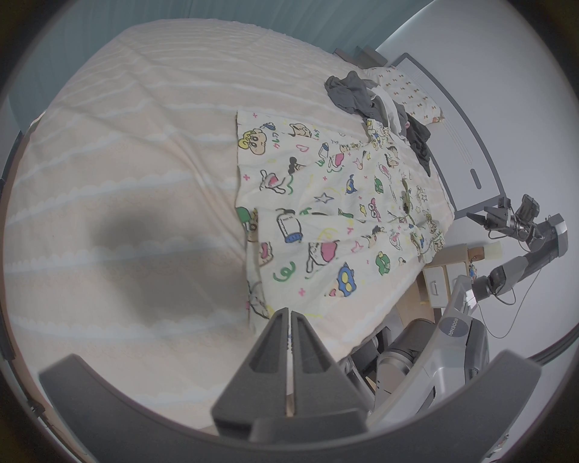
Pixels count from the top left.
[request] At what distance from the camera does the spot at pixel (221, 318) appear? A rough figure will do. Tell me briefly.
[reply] The estimated depth of the spot at pixel (221, 318) from the camera is 13cm.
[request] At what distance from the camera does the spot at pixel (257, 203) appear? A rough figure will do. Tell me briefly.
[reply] The estimated depth of the spot at pixel (257, 203) from the camera is 17cm.
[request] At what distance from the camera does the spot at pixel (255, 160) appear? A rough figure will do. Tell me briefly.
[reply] The estimated depth of the spot at pixel (255, 160) from the camera is 20cm.
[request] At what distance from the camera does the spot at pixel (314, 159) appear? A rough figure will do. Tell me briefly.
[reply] The estimated depth of the spot at pixel (314, 159) from the camera is 24cm.
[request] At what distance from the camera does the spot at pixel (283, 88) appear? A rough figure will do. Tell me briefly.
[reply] The estimated depth of the spot at pixel (283, 88) from the camera is 29cm.
